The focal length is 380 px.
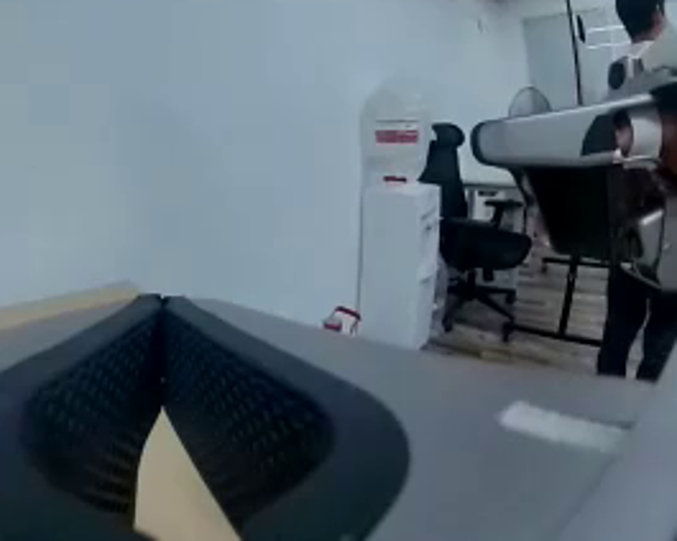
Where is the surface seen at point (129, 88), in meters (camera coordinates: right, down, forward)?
(-0.487, -0.429, 0.766)

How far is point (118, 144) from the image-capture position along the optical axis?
31.03 inches

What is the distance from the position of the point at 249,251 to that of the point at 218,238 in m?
0.151

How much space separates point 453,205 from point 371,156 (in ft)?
2.897

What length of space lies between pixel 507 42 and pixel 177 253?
5.301 meters

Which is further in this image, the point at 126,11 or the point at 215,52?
the point at 215,52

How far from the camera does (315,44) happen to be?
1.385 m

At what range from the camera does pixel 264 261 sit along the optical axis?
1.370 m

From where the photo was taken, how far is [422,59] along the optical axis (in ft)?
7.632

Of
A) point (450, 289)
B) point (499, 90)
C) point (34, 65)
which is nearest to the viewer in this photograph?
point (34, 65)

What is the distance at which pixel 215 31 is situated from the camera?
0.956 meters

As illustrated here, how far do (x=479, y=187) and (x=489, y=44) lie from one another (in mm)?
2265

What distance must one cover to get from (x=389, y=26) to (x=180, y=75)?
1.477 meters

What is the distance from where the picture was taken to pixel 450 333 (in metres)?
2.402

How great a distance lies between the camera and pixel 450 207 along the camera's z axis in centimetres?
249.3

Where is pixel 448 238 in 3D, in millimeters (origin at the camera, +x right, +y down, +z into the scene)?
(597, -154, 2299)

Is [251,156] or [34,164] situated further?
[251,156]

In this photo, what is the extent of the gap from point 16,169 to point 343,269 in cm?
143.7

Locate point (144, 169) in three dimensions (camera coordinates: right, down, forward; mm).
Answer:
(-475, -236, 872)

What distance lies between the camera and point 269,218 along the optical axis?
1341 mm

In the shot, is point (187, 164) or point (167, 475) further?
point (187, 164)

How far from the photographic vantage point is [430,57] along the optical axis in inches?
96.01

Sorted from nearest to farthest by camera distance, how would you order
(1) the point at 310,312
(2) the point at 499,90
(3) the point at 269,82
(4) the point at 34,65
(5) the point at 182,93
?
(4) the point at 34,65 → (5) the point at 182,93 → (3) the point at 269,82 → (1) the point at 310,312 → (2) the point at 499,90
